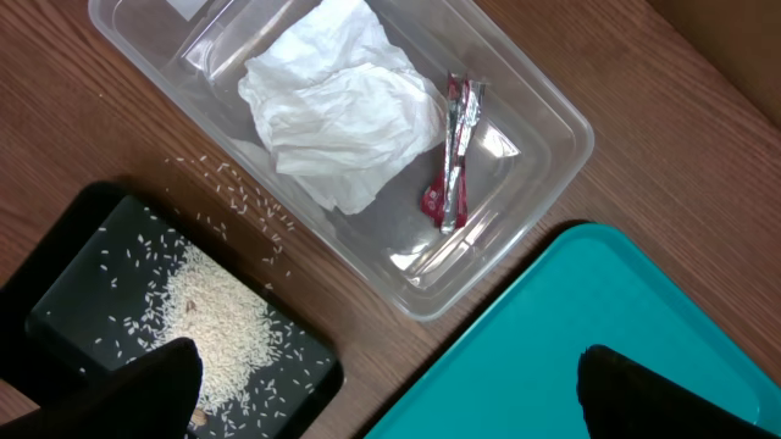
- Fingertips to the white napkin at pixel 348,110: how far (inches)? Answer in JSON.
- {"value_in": 10.5}
